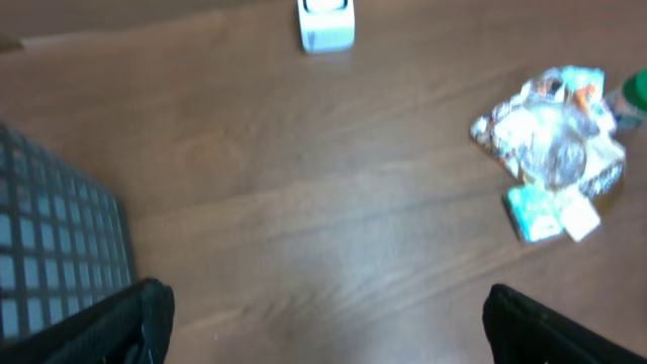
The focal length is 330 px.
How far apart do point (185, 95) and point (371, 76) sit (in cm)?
32.7

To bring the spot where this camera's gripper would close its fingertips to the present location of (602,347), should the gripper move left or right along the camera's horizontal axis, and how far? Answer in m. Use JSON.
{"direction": "right", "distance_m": 0.053}

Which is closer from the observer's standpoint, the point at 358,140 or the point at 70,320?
the point at 70,320

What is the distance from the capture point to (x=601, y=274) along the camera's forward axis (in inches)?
18.37

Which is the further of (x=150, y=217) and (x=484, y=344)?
(x=150, y=217)

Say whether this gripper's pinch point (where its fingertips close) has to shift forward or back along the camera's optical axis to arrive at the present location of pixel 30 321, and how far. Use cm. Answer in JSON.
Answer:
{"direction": "forward", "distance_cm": 16.7}

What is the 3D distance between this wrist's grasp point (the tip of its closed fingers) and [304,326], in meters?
0.402

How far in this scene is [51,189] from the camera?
33.5 centimetres

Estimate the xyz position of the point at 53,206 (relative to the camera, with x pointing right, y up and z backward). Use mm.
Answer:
(-277, -24, -330)

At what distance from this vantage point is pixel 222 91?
571mm

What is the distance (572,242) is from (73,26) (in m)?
0.953

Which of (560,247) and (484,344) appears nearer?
(484,344)

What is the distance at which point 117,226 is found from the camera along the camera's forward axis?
0.456 m

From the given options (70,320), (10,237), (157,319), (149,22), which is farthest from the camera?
(149,22)

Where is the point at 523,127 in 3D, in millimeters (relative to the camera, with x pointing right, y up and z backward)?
(301, 84, -496)

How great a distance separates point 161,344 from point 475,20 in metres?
0.691

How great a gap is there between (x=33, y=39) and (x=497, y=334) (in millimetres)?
866

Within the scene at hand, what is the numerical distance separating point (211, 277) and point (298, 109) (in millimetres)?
300

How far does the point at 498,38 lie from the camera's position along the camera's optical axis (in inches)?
23.06

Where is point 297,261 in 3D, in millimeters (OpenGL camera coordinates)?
(-41, -115, -485)

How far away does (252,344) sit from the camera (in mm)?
455

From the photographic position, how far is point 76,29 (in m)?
0.632

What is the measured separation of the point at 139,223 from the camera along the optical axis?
0.508 meters

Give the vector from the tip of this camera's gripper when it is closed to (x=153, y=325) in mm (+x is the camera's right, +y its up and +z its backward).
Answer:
(-47, -6, 4)

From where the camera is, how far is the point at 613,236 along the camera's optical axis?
0.481 m

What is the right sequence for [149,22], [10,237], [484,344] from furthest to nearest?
[149,22]
[484,344]
[10,237]

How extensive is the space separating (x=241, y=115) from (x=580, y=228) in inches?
21.84
